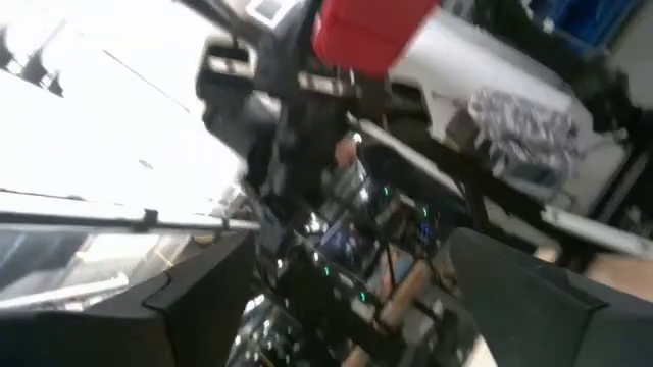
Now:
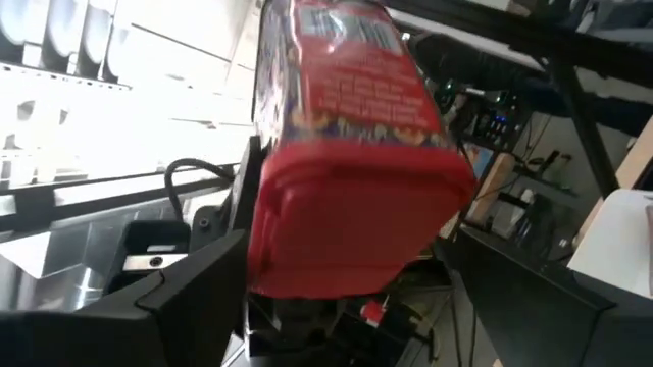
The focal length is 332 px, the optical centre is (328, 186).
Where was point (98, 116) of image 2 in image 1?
[21, 122]
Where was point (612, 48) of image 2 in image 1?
[511, 191]
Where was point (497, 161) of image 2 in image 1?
[416, 268]
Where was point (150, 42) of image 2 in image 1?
[113, 70]
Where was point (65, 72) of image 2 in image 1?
[2, 69]
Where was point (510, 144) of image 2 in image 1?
[429, 254]
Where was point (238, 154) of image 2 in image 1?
[166, 202]
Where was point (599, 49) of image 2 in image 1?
[502, 189]
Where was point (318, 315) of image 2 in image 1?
moved
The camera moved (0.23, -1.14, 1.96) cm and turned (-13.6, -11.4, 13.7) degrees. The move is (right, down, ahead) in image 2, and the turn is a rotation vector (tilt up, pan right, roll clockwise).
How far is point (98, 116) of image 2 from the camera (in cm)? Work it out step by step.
Same point in image 1: (21, 122)
Lens distortion: small
Without the rotation = (21, 122) rotated by (13.6, 11.4, -13.7) degrees = (101, 114)
Shift in x = 101 - 98 = 3 px, too small to triangulate
Estimated depth ≈ 207.7 cm
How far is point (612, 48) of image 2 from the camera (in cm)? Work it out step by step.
Same point in image 1: (511, 191)
Lens distortion: small
Without the rotation = (511, 191) rotated by (13.6, 11.4, -13.7) degrees = (605, 44)
Shift in x = 605 - 612 = -7 px, too small to triangulate
Estimated depth ≈ 46.6 cm
